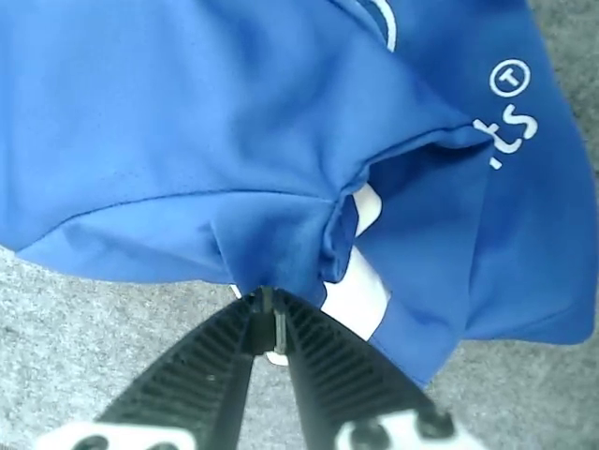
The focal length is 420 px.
What's the distance to the spot at column 546, row 192 from the camera position? No need to be exact. -> approx. 16 cm
In terms of distance to the camera, which is greater: the blue shirt @ column 187, row 141 or the spot at column 562, row 149? -> the spot at column 562, row 149
closer one? the spot at column 221, row 111 / the spot at column 437, row 20 -> the spot at column 221, row 111
the depth at the spot at column 215, row 391? No need to be exact. -> approx. 9 cm
Tell me the distance from the viewpoint to the spot at column 455, row 203. No need to be exact. -> approx. 14 cm
What's the depth of the spot at column 494, row 279 in this frame? No need to be exact. -> approx. 17 cm
